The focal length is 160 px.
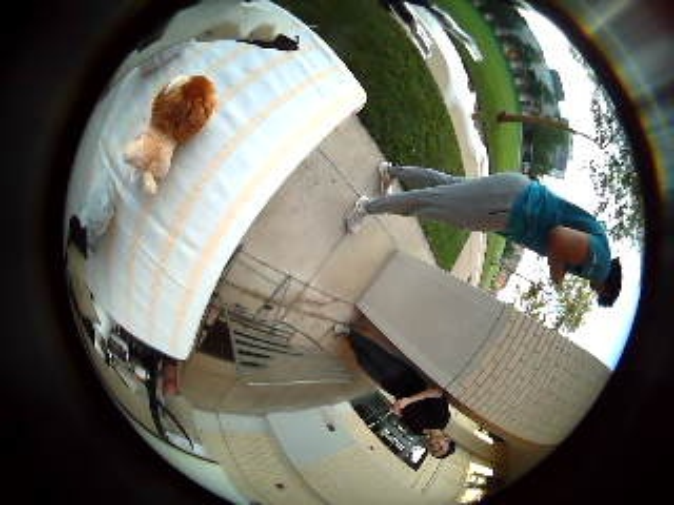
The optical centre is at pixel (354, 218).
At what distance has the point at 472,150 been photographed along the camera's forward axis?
7.326 feet

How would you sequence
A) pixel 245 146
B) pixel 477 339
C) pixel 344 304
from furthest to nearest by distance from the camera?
pixel 344 304 → pixel 477 339 → pixel 245 146

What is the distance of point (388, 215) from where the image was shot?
59.15 inches

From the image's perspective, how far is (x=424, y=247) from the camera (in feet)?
6.985

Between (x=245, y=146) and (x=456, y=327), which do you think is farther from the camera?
(x=456, y=327)

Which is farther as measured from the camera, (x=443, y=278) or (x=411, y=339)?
(x=443, y=278)

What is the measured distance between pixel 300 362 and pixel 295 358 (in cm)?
2.2

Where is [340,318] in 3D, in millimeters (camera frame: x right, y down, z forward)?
(-136, 918, 1571)

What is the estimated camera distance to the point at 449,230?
244.9 centimetres

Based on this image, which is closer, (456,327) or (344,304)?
(456,327)

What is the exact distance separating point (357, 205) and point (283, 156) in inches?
40.20

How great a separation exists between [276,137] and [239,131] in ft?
0.191

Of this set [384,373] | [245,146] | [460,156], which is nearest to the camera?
[245,146]

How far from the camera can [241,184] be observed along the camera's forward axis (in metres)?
0.195

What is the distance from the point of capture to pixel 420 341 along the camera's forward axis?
3.495 feet

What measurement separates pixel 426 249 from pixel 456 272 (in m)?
2.200

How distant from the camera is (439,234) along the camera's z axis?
7.333ft

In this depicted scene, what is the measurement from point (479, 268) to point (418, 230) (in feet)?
19.828

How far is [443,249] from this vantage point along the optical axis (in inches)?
99.13

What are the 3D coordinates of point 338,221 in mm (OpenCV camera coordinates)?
(-114, -82, 1204)

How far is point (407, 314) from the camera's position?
4.165 ft

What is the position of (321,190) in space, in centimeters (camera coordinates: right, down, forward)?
(-21.8, -29.1, 105.2)

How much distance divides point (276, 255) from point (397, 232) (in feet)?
3.905
